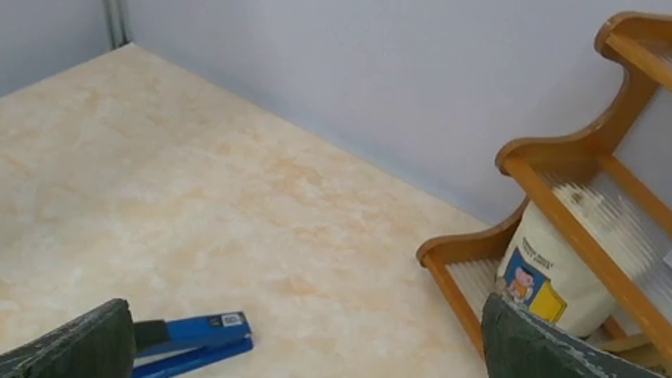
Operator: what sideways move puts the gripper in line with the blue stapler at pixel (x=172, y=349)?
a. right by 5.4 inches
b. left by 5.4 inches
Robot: b
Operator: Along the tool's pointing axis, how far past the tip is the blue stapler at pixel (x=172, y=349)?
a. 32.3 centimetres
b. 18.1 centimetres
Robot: b
